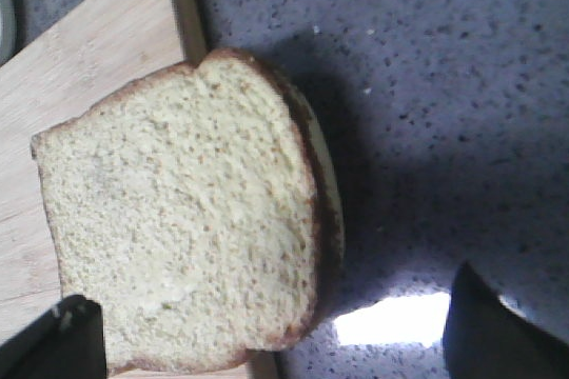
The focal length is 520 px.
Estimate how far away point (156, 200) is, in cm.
20.2
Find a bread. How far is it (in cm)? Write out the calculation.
Location: (192, 203)
Edge pixels: (143, 78), (245, 359)
Span in pixels = √((245 - 143)² + (359 - 78)²) = 299 px
Physical span ≈ 11.2 cm
Distance = focal length × physical span / span in pixels = 520 × 11.2 / 299 = 19.5 cm
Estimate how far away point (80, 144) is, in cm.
23.0
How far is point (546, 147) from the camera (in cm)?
15.1
